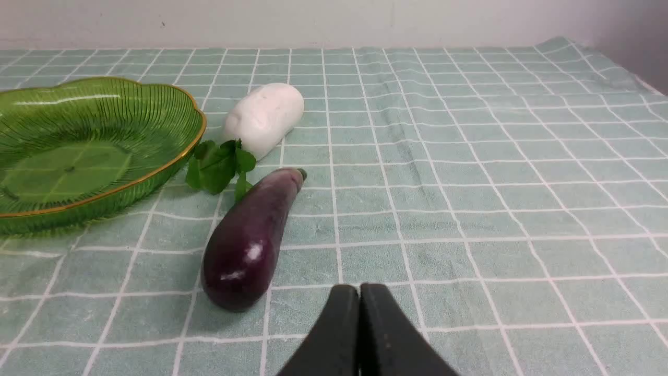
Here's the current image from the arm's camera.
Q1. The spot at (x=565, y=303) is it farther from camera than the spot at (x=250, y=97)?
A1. no

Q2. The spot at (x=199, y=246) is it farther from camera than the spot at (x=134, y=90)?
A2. no

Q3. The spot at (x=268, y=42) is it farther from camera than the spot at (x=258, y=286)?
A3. yes

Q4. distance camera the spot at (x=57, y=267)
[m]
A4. ~0.323 meters

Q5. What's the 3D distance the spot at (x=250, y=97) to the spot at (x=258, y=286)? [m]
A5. ~0.210 meters

